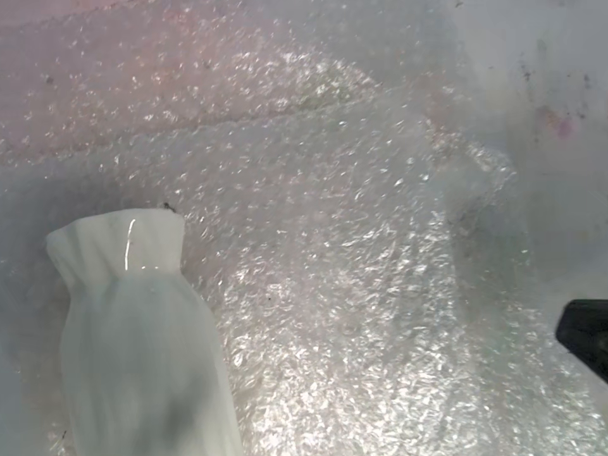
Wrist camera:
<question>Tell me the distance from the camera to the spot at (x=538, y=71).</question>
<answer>0.301 m</answer>
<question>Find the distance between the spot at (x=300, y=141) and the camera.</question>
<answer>0.227 m</answer>
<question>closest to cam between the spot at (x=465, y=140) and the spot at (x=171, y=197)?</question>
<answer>the spot at (x=171, y=197)</answer>
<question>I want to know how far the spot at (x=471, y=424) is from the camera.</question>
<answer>0.240 m</answer>
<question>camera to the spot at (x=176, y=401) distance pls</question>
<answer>0.145 m</answer>
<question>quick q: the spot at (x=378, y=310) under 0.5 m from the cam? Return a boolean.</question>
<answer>true</answer>
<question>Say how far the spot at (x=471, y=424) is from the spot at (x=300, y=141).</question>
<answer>0.172 m</answer>
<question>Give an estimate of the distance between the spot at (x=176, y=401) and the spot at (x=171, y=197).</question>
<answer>0.091 m</answer>
